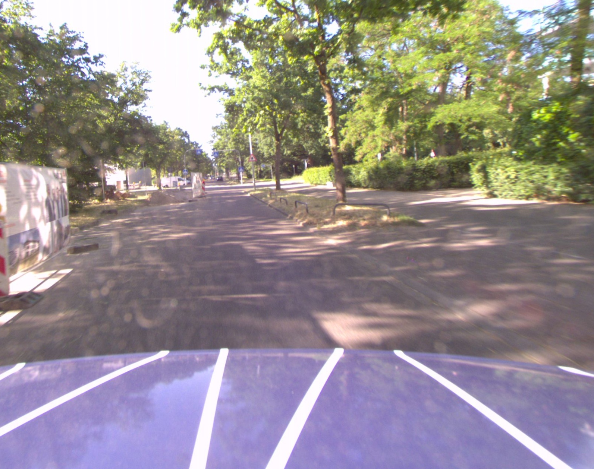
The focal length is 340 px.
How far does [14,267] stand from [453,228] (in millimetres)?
9102

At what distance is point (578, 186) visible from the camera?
9723 mm

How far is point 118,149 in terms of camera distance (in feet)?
57.0

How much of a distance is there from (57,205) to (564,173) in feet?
39.7

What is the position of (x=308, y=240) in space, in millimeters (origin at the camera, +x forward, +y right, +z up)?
(9127, 191, -110)

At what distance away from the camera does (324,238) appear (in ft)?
29.8

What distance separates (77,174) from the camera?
48.2ft

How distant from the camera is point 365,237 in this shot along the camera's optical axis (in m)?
8.82

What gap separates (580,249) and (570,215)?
141 inches

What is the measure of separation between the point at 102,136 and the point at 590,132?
740 inches

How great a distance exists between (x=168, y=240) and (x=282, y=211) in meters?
6.32

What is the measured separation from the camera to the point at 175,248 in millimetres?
7927

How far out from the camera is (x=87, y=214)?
1561cm

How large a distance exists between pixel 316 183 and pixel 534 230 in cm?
2347

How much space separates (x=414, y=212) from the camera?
12.0 metres

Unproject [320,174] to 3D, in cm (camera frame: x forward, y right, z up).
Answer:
(2943, 179, 514)

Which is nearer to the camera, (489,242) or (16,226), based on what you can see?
(16,226)

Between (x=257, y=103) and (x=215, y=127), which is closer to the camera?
(x=257, y=103)

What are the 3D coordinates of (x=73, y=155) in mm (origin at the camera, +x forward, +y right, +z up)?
(13609, -10294, 3503)

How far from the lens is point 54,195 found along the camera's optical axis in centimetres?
607

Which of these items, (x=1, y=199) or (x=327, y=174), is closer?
(x=1, y=199)

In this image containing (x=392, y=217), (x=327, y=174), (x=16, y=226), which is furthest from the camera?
(x=327, y=174)

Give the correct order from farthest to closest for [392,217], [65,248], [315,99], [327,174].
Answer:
[327,174], [315,99], [392,217], [65,248]
